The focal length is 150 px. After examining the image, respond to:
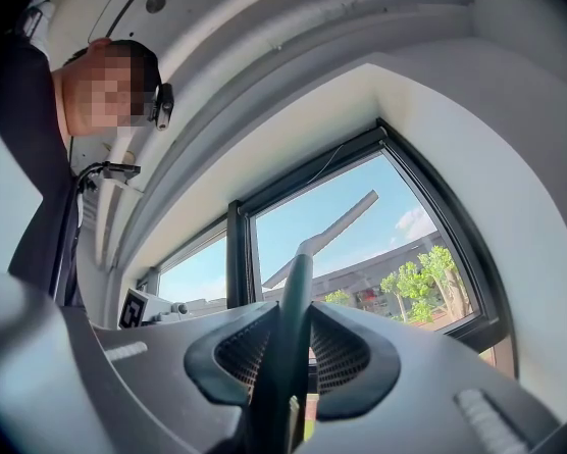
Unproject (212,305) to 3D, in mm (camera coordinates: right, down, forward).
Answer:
(-464, 499, 900)

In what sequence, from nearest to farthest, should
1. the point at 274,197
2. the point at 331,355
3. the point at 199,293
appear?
the point at 331,355
the point at 274,197
the point at 199,293

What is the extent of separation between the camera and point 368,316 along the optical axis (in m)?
0.070

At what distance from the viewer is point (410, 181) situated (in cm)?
44.9

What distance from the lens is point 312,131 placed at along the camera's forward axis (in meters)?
0.592

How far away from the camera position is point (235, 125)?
68.9 cm

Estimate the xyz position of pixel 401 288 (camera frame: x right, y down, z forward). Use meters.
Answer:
(0.429, 0.226, 0.452)

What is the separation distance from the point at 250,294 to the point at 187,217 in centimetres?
68.5

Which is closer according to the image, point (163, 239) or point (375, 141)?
point (375, 141)

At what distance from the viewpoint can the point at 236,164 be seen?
27.36 inches

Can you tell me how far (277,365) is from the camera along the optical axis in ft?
0.224

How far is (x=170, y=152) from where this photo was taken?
0.733 metres

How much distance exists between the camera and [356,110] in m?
0.510

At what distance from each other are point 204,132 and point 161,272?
5.379ft

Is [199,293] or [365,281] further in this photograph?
[199,293]

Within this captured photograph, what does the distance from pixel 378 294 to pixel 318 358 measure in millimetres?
557

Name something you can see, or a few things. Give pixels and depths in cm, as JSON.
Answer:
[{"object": "handle", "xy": [293, 319], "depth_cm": 9.2}]

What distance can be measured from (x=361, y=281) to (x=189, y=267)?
129.2 centimetres
